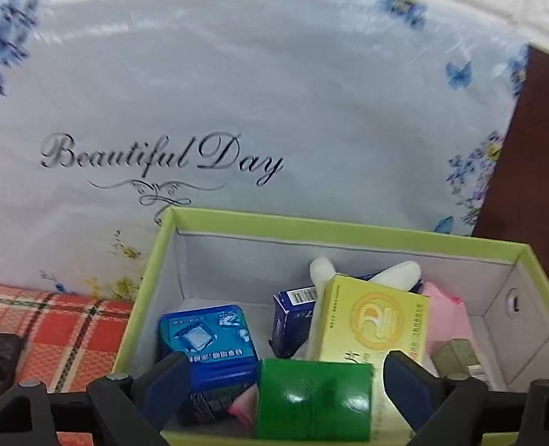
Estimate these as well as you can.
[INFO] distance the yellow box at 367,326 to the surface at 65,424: 182 mm
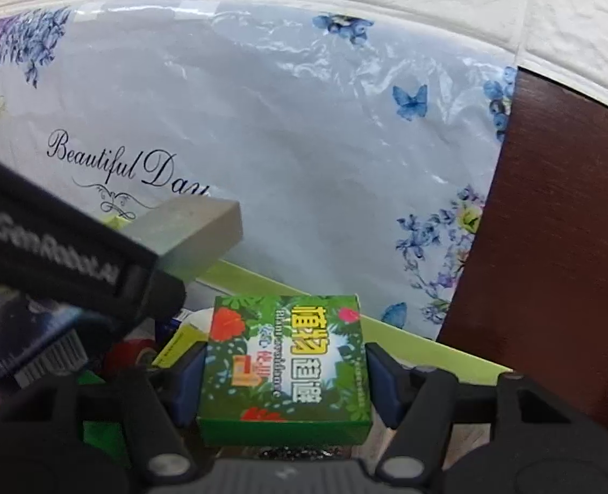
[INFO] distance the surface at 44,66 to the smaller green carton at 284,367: 313 mm
